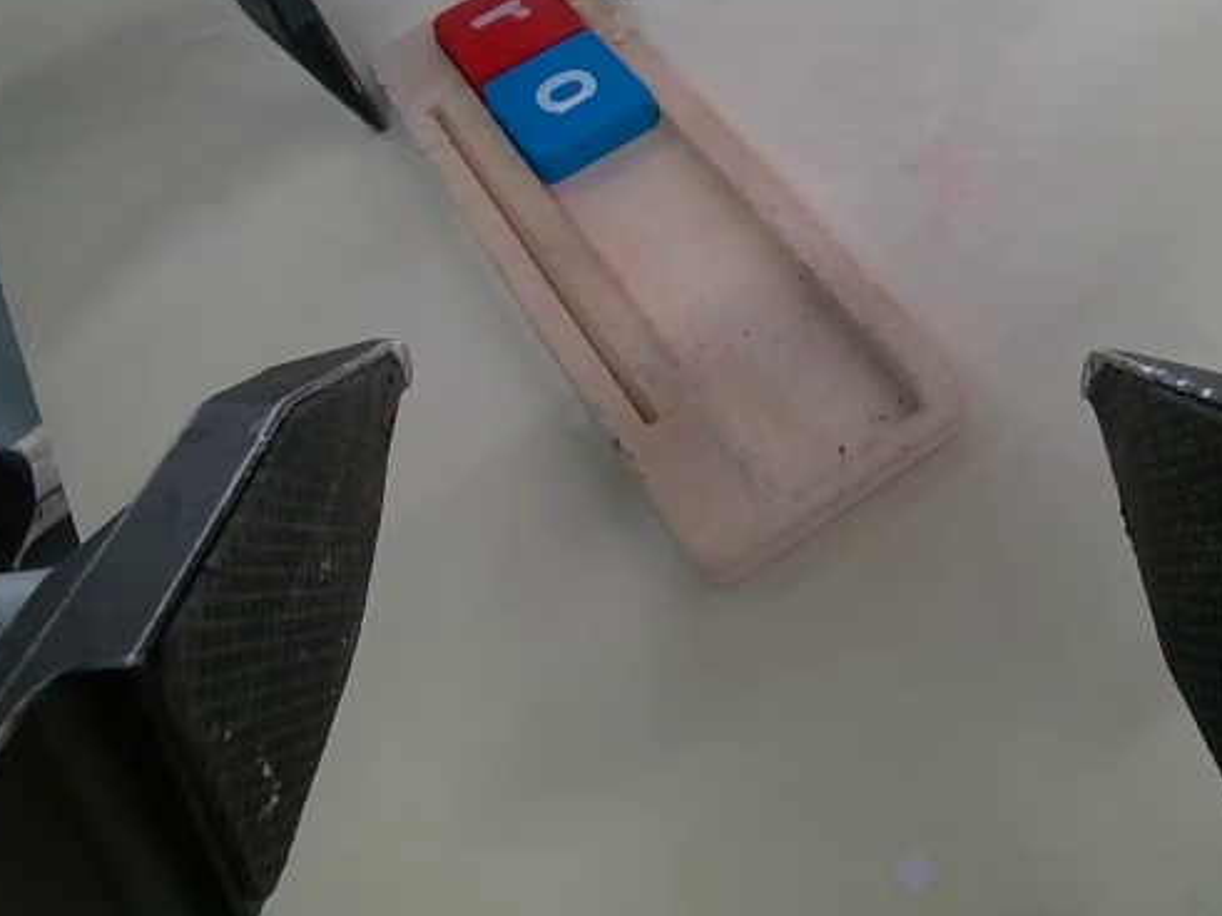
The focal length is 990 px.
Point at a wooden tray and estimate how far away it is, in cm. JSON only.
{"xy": [765, 387], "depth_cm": 18.5}
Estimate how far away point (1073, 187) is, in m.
0.201
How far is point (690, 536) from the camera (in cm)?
17.3
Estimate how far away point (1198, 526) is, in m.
0.081
